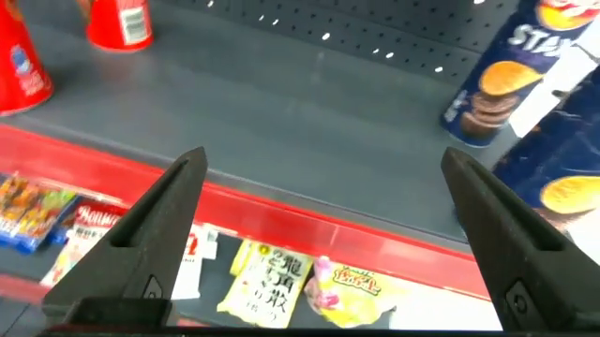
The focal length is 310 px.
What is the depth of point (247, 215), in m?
0.25
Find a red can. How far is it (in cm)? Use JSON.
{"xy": [119, 27], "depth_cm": 31.7}
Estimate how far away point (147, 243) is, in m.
0.08
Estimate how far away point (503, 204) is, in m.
0.09
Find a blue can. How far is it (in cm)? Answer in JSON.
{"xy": [540, 31], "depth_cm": 26.4}
